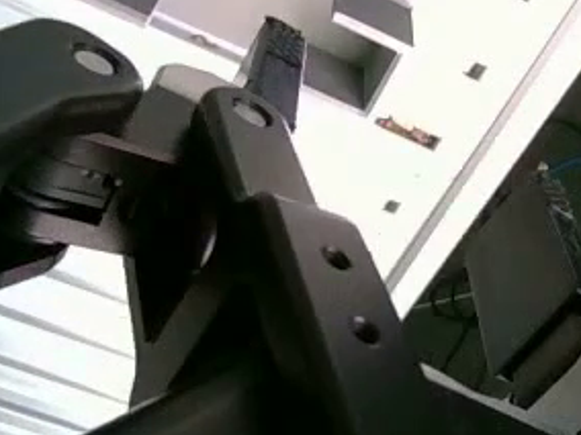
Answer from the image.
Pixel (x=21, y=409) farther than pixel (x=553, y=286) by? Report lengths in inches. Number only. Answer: 14.7
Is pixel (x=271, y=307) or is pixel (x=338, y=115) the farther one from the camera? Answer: pixel (x=338, y=115)
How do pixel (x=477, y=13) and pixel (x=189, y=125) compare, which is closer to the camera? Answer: pixel (x=189, y=125)
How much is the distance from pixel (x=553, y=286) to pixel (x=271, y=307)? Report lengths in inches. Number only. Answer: 2.7
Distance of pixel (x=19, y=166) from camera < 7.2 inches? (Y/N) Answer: Y
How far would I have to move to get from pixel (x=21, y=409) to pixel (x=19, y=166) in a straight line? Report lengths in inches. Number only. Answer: 17.6
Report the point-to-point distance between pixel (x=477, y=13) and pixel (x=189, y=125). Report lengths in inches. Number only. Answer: 9.9
